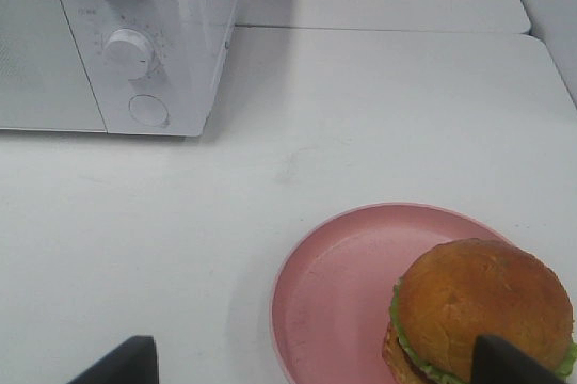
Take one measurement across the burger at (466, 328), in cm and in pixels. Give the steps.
True span ≈ 12.1 cm
Endpoints: (389, 366), (560, 283)
Span in pixels = √((560 - 389)² + (366 - 283)²) = 190 px
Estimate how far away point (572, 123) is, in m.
0.572
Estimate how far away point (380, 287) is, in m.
0.423
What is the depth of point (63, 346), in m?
0.392
